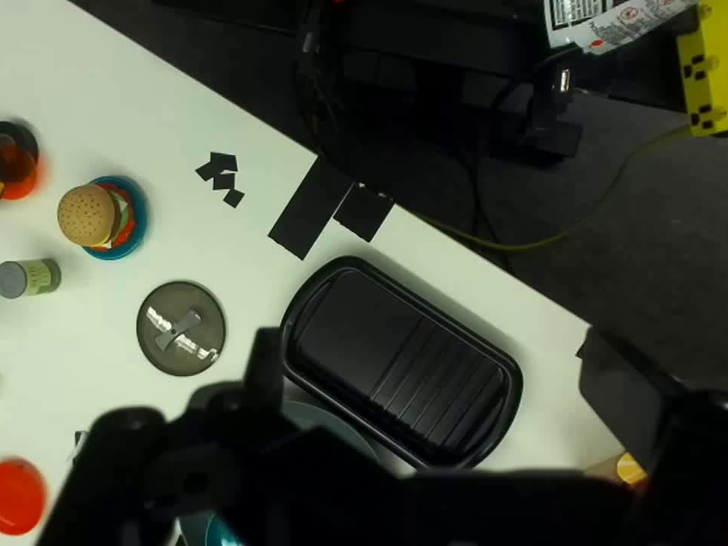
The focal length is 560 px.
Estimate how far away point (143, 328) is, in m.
0.669
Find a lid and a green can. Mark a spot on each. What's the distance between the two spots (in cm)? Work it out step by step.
Lid: pixel (180, 313), depth ≈ 65.7 cm
Green can: pixel (28, 277), depth ≈ 63.8 cm
Offset across the image ≈ 17.4 cm
Depth offset = 65.7 - 63.8 = 1.9 cm
Total distance = sqrt(offset across the image^2 + depth offset^2) = sqrt(17.4^2 + 1.9^2) = 17.5 cm
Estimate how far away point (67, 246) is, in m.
0.686
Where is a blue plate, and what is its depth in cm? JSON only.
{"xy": [105, 255], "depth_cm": 65.9}
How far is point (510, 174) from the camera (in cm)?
131.9
